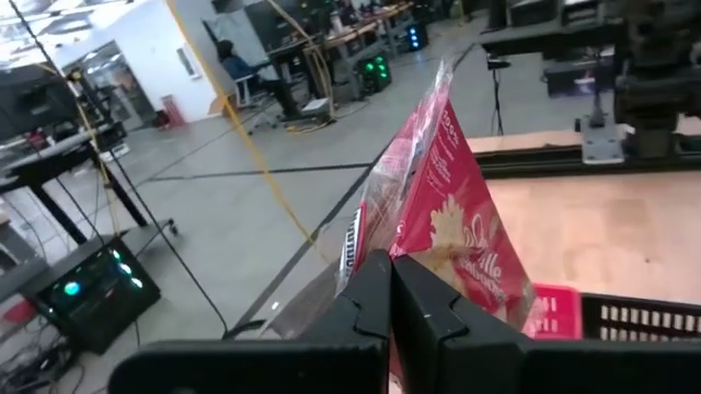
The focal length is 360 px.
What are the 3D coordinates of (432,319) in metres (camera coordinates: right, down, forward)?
(0.014, 0.022, 0.065)

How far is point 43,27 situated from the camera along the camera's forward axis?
4.717 m

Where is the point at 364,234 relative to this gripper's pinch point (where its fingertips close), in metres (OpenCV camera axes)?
(-0.007, -0.008, 0.004)

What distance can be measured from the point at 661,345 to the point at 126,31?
6.926m

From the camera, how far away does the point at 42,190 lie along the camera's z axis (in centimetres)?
222.1

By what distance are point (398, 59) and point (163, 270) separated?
4.497 m

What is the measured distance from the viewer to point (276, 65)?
3.912m

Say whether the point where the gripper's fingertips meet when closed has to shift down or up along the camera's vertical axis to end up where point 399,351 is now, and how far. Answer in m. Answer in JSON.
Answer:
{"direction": "down", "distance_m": 0.019}

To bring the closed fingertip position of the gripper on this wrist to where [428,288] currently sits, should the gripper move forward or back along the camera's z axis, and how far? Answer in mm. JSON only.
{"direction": "back", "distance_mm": 32}

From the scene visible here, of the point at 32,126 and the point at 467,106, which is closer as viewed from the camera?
the point at 32,126

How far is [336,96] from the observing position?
4.667 meters

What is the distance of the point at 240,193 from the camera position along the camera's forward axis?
10.505ft

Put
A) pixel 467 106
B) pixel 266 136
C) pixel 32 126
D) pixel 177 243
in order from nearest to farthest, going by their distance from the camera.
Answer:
1. pixel 32 126
2. pixel 177 243
3. pixel 467 106
4. pixel 266 136

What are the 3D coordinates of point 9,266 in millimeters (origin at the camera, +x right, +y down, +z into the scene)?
(-1967, 376, 2008)

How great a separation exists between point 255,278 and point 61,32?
17.366ft

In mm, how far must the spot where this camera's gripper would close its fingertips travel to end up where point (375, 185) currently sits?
28

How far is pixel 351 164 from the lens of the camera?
2.947 metres

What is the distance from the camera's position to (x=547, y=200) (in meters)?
0.522

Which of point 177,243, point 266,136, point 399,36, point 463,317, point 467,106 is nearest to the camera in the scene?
point 463,317

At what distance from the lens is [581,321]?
29.2 centimetres

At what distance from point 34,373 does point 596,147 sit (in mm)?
2695

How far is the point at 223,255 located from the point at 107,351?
79.6cm

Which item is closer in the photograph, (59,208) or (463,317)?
(463,317)

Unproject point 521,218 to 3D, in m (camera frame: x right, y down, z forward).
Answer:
(0.243, 0.025, 0.510)

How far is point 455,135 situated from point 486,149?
2.007 ft

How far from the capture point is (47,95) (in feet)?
6.826

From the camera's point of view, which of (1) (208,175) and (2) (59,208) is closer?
(2) (59,208)
